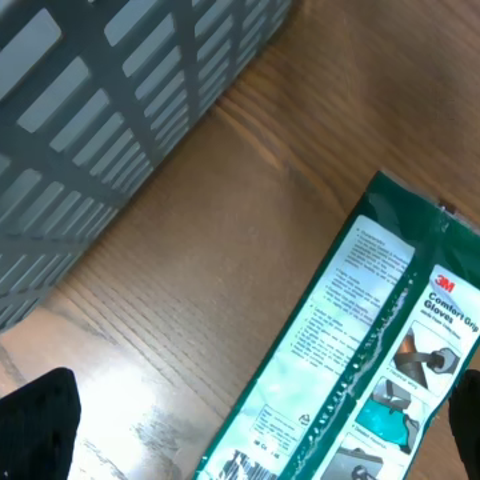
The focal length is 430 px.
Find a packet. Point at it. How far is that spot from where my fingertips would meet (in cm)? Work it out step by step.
Where the fingertips would meet: at (257, 394), depth ≈ 9.5 cm
Packet: at (411, 284), depth ≈ 33.2 cm
Ahead = object depth - fingertip depth = 33.2 - 9.5 = 23.7 cm
Right of the fingertips ≈ 11.5 cm
Down from the fingertips ≈ -0.1 cm
Distance = sqrt(ahead^2 + right^2 + down^2) = sqrt(23.7^2 + 11.5^2 + (-0.1)^2) = 26.3 cm
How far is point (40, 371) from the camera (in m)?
0.32
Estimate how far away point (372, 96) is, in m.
0.36
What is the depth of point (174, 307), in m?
0.33
